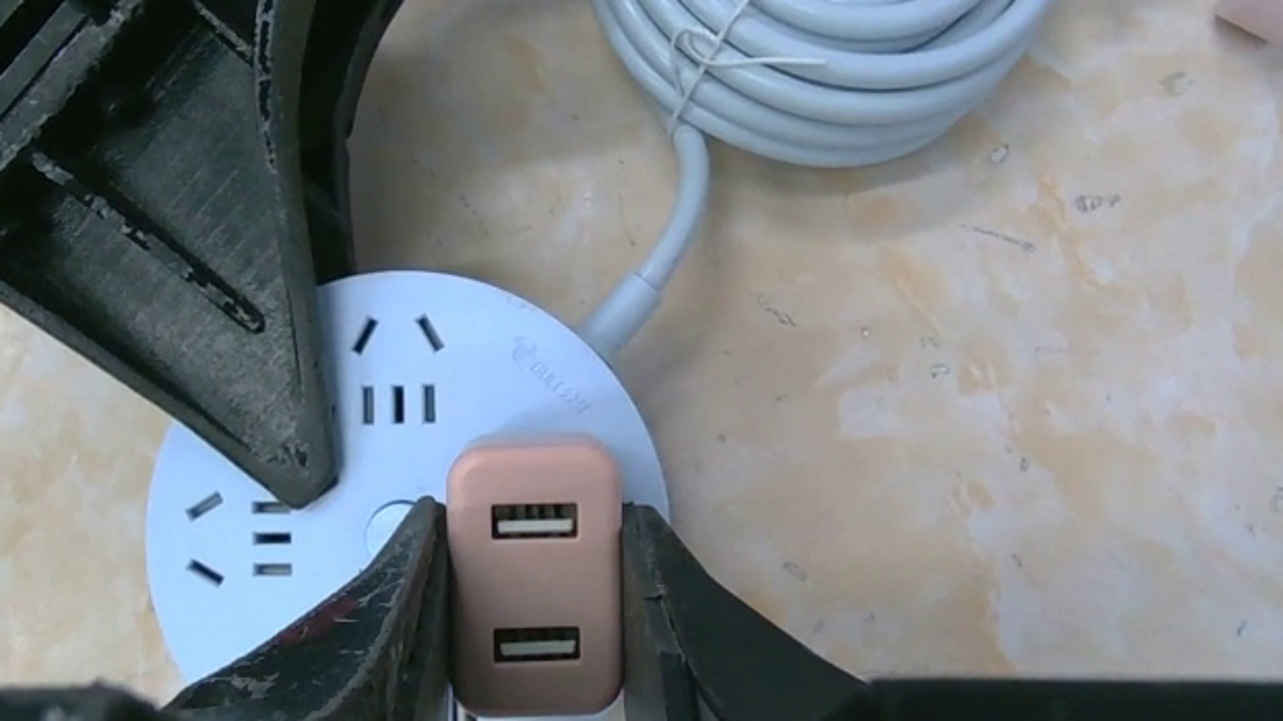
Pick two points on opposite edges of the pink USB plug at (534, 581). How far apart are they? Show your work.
True span ≈ 3.9 cm
Edge pixels: (534, 441), (534, 713)
Span in the image = 713 − 441 = 272 px
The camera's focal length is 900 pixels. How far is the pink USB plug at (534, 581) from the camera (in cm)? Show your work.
Distance = focal length × true span ÷ span in the image = 900 × 3.9 ÷ 272 = 12.9 cm
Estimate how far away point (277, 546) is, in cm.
17.6
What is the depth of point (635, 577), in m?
0.119
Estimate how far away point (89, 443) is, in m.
0.231
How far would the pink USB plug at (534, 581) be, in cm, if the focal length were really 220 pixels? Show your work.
Distance = focal length × true span ÷ span in the image = 220 × 3.9 ÷ 272 = 3.2 cm
